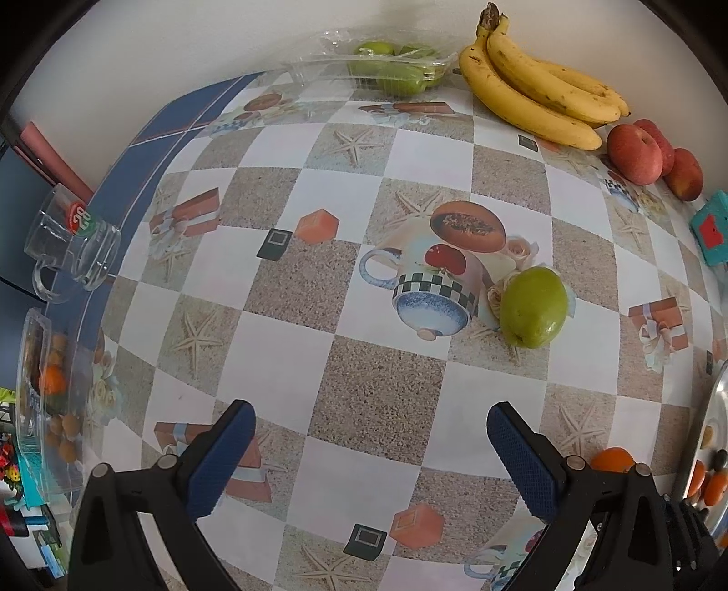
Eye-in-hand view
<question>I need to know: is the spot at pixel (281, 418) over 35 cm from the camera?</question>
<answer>No</answer>
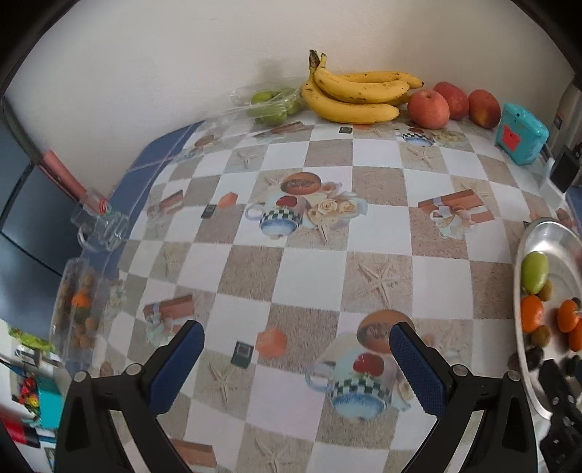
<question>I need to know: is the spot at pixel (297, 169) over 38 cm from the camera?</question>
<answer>No</answer>
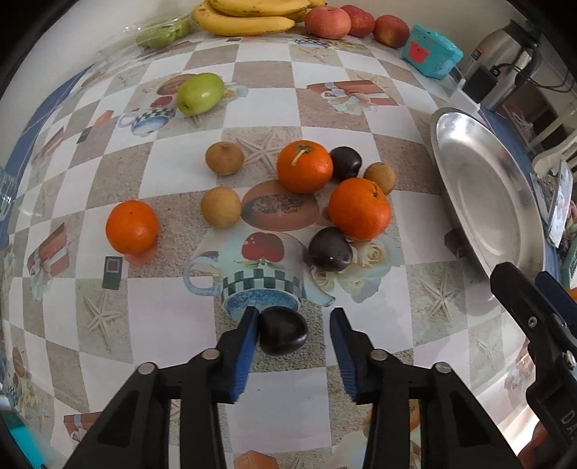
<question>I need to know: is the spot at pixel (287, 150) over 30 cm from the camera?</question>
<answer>No</answer>
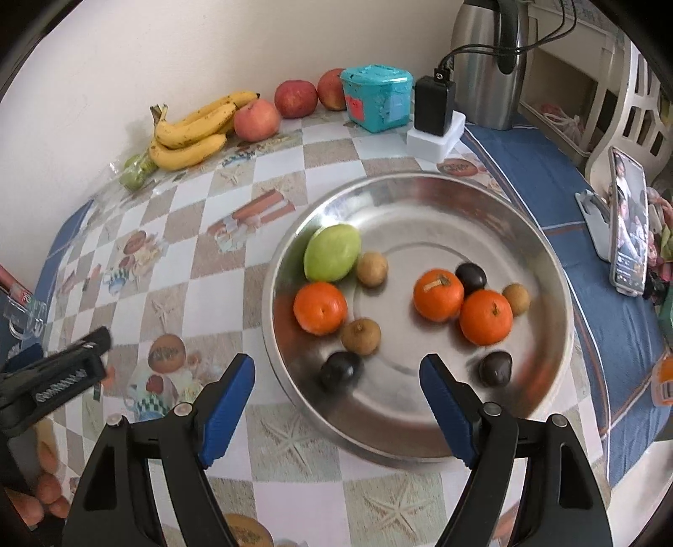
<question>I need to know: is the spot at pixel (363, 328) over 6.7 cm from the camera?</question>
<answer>Yes</answer>
